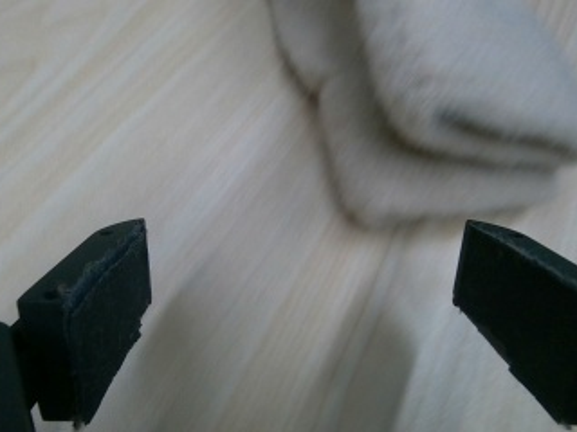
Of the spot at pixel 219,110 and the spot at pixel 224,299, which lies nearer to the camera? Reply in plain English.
When the spot at pixel 219,110 and the spot at pixel 224,299 are compared by distance to the camera, the closer is the spot at pixel 224,299.
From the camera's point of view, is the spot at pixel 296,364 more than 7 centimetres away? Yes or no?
yes
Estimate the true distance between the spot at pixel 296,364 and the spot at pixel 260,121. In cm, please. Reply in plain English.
The spot at pixel 296,364 and the spot at pixel 260,121 are 8.8 centimetres apart.
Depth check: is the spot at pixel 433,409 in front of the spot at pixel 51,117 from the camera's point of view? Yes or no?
yes
